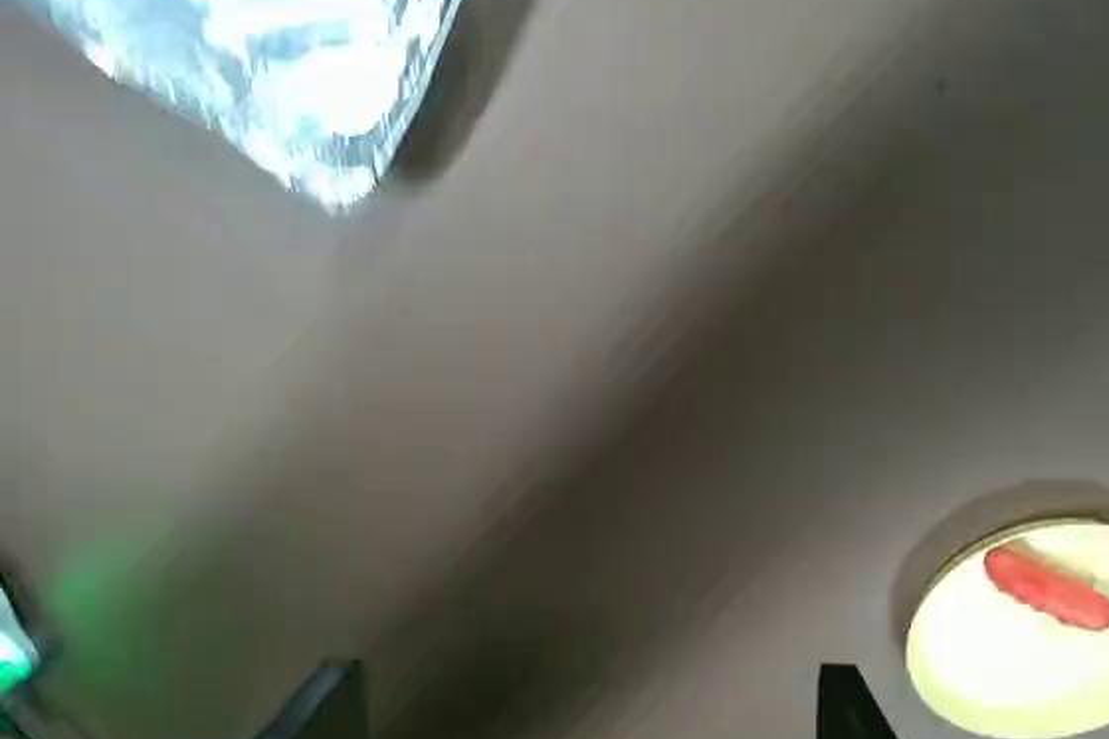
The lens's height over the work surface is forty-two centimetres.
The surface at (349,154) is three centimetres above the work surface.
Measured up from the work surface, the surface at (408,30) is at two centimetres.
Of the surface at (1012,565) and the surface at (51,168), the surface at (1012,565) is higher.
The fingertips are thirty centimetres off the work surface.
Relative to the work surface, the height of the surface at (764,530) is zero centimetres.
